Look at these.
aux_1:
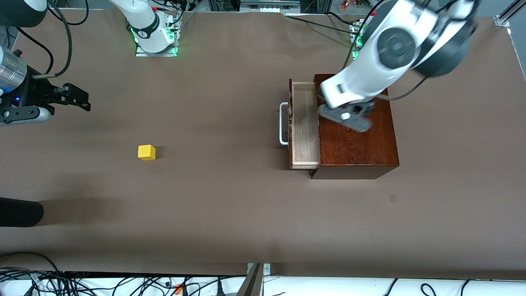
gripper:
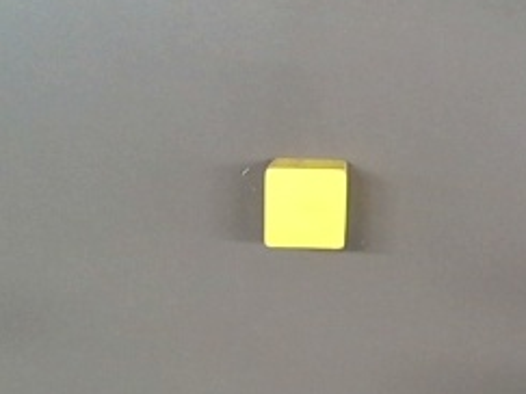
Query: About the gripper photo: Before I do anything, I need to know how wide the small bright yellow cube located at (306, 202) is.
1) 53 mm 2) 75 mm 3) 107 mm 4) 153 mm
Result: 1
